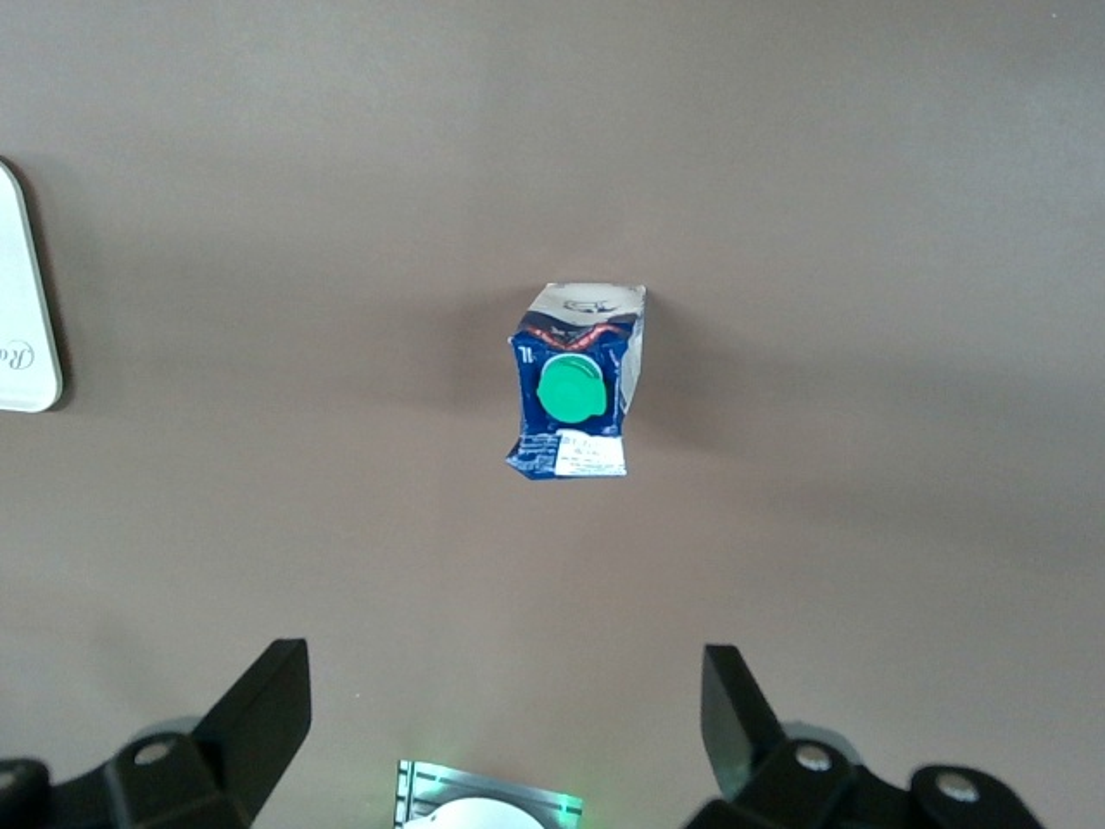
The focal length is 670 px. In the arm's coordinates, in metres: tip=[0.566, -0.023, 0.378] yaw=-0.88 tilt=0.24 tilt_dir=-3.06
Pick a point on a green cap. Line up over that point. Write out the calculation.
Green cap: pixel (570, 389)
Spot straight below the gripper: (581, 424)
Gap right in the picture ≈ -0.005 m
Gap up in the picture ≈ 0.019 m
Picture right, in the arm's axes = (cos(yaw), sin(yaw)) = (cos(-0.88), sin(-0.88)) = (0.637, -0.771)
Picture up, in the arm's axes = (-sin(yaw), cos(yaw)) = (0.771, 0.637)
Move = gap right × picture right + gap up × picture up = -0.005 × (0.637, -0.771) + 0.019 × (0.771, 0.637) = (0.011, 0.016) m
New position = tip + move = (0.566, -0.023) + (0.011, 0.016) = (0.577, -0.007) m
Distance to move = √(0.011² + 0.016²) = 0.019 m
Lined up before the move (within 0.02 m)? 0.019 < 0.02, so yes
